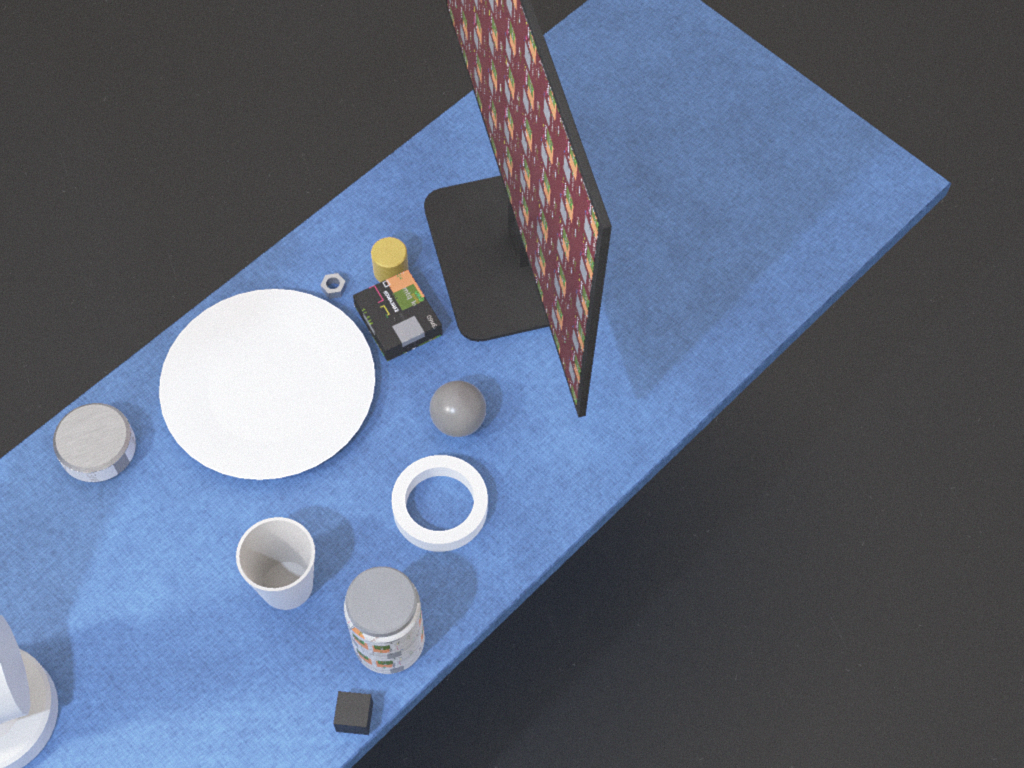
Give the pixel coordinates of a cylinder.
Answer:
(389, 258)

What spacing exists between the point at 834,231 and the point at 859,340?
0.673 m

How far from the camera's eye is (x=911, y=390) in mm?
2374

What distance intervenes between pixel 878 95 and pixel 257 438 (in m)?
1.519

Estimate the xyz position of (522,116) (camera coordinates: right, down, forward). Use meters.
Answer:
(0.010, -0.266, 1.437)

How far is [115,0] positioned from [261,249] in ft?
2.091

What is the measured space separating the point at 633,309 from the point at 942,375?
0.876 metres

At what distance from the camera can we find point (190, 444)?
5.299 feet

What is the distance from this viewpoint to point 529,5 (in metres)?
1.308

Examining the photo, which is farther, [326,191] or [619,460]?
[326,191]

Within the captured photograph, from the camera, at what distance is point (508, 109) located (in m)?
1.506

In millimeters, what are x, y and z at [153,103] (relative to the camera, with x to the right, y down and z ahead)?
(-648, -507, 2619)

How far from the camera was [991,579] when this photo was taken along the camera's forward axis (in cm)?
222.5

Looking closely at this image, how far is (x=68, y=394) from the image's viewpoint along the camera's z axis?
2346mm

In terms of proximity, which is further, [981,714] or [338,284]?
[981,714]

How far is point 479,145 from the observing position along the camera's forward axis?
183.0cm

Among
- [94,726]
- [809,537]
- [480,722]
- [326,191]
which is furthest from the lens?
[326,191]

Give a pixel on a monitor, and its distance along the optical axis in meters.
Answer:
[536,194], 1.459 meters

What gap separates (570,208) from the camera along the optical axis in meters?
1.308
